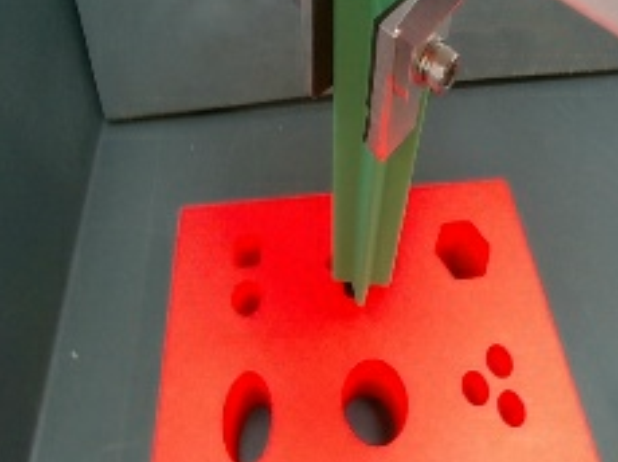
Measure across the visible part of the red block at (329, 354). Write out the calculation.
Real size ≈ 22.6 cm
Edges: (165, 354), (562, 354)
Size in the image = 562 − 165 = 397 px
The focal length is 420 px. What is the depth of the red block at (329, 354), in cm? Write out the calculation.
Distance = focal length × real size ÷ size in the image = 420 × 22.6 ÷ 397 = 23.9 cm
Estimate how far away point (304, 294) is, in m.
0.255
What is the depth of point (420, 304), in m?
0.253
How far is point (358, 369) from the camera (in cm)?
24.1
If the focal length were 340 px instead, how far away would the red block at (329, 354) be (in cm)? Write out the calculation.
Distance = focal length × real size ÷ size in the image = 340 × 22.6 ÷ 397 = 19.4 cm
